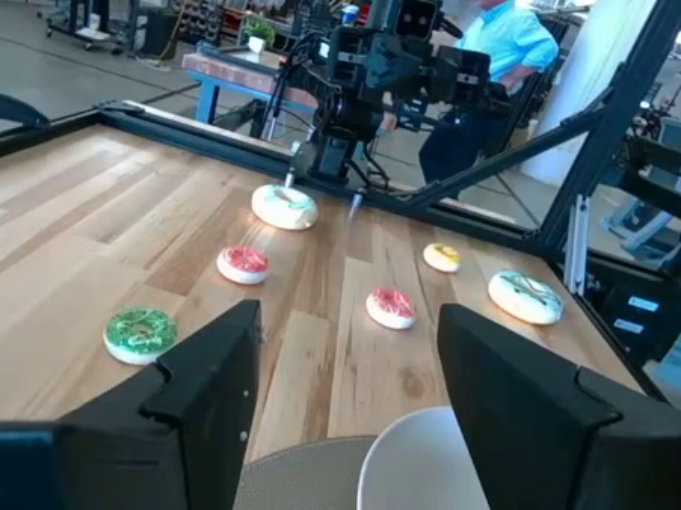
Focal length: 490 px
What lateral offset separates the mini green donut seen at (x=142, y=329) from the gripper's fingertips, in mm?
130 mm to the left

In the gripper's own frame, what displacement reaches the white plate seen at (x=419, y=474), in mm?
45 mm to the right, 150 mm down, 106 mm forward

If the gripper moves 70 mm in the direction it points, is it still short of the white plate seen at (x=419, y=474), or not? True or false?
true

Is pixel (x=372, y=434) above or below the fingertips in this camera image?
below

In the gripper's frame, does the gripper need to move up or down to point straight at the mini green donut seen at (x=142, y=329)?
down

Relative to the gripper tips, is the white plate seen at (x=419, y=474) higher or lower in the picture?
lower

